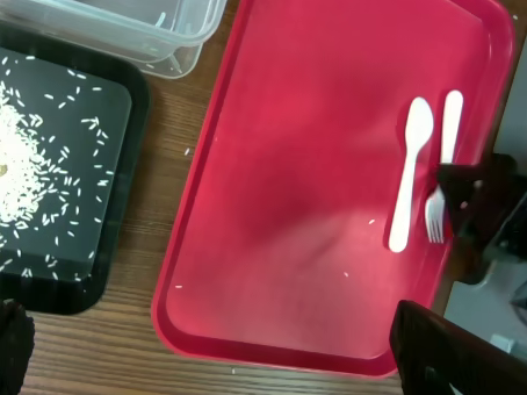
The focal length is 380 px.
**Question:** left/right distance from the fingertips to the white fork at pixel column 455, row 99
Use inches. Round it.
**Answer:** 10 inches to the right.

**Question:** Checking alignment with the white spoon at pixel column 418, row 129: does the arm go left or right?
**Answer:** Right.

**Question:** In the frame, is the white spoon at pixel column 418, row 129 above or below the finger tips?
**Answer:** Above.

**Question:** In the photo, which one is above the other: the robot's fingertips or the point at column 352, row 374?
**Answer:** The robot's fingertips.

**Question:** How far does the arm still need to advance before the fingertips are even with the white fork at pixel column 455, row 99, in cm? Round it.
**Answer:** Roughly 32 centimetres.

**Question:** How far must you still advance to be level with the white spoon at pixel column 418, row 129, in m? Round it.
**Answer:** Roughly 0.29 metres.

